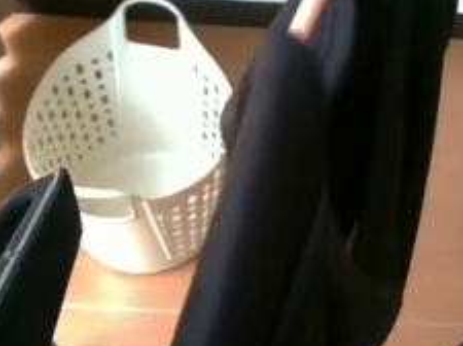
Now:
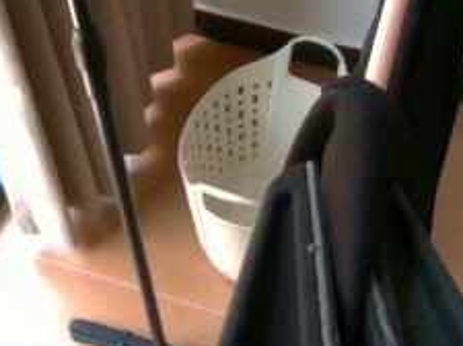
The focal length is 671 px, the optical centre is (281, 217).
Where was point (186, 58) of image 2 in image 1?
[17, 41]
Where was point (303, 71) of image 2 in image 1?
[145, 33]
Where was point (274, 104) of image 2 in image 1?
[120, 75]
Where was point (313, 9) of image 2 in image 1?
out of view
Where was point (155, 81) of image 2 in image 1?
out of view
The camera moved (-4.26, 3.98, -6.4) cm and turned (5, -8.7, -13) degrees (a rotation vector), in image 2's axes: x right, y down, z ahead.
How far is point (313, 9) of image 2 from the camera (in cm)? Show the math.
Same point in image 1: out of view, so can't triangulate
Estimated depth ≈ 178.3 cm
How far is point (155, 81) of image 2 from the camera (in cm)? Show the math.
Same point in image 1: out of view, so can't triangulate
Estimated depth ≈ 183.7 cm
